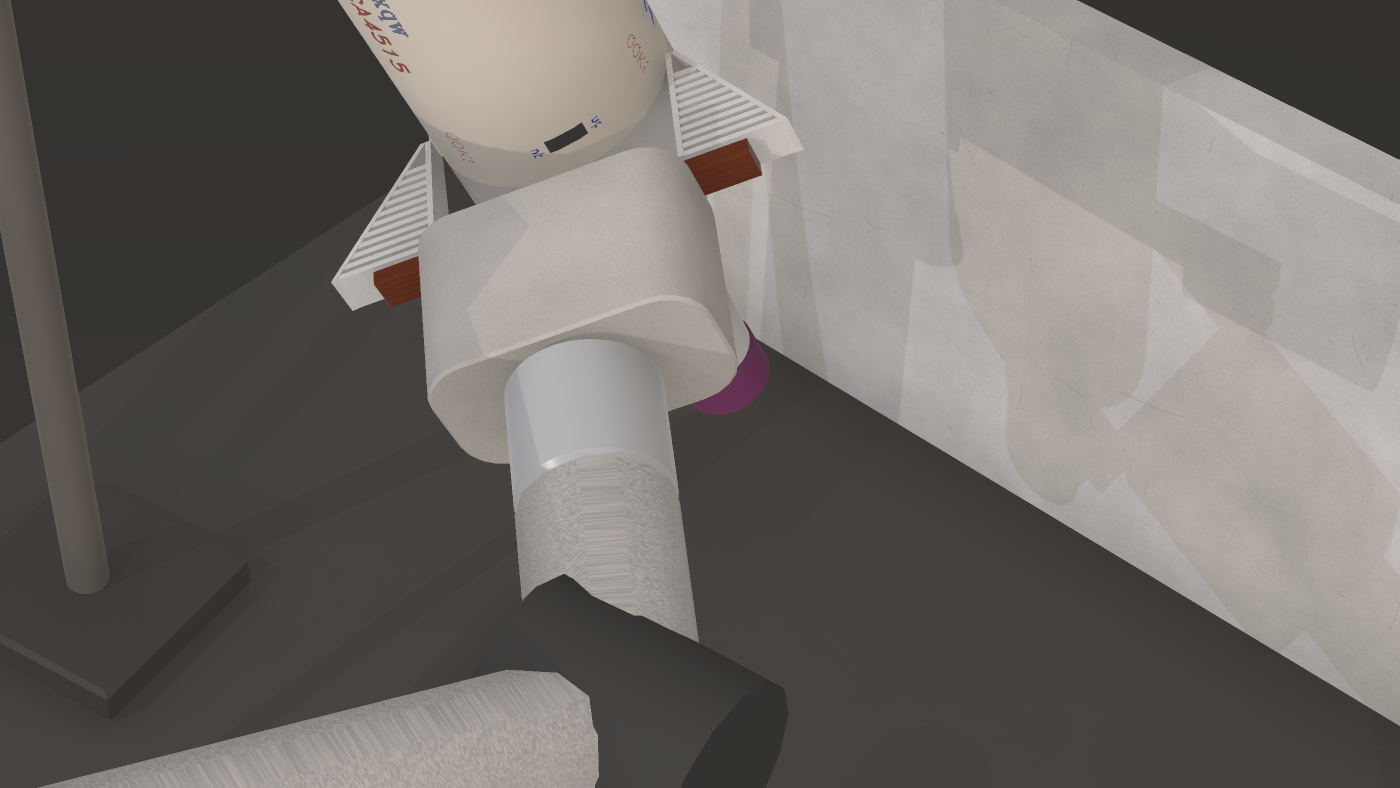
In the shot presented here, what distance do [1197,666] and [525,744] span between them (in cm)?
44.4

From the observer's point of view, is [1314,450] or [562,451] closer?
[562,451]

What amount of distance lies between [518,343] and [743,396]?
198 millimetres

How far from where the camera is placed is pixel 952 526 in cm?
109.5

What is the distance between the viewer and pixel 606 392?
745 millimetres

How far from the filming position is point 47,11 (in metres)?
2.432

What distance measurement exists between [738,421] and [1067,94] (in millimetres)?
225

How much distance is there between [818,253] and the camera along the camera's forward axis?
1.113 meters

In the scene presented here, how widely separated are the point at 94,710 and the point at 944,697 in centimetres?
30.6

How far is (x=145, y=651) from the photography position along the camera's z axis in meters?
1.019

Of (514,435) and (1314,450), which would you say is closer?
(514,435)

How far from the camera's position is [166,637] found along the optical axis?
102.5cm

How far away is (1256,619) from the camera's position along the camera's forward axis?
1051 millimetres

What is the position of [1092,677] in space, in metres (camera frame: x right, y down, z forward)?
(0.144, 0.104, 1.041)

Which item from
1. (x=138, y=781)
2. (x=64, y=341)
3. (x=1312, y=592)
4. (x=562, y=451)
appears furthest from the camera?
(x=1312, y=592)

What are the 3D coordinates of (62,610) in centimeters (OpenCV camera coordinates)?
(-23.2, 7.9, 103.2)

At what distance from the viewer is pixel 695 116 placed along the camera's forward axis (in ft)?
2.662

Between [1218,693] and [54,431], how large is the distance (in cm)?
42.8

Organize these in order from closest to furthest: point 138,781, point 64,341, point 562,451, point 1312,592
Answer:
point 138,781
point 562,451
point 64,341
point 1312,592

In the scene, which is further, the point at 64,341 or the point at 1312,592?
the point at 1312,592

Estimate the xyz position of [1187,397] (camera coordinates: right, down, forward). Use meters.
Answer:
(0.174, 0.001, 1.014)

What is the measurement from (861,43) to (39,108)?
1.439 m

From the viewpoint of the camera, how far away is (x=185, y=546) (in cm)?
105.6
